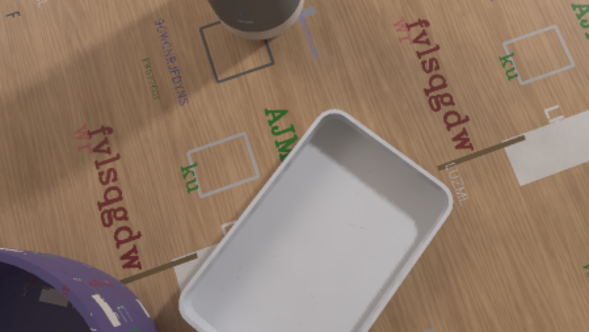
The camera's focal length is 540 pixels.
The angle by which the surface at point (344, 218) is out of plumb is 90 degrees.
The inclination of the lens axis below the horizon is 81 degrees.
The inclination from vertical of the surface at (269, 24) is 0 degrees.
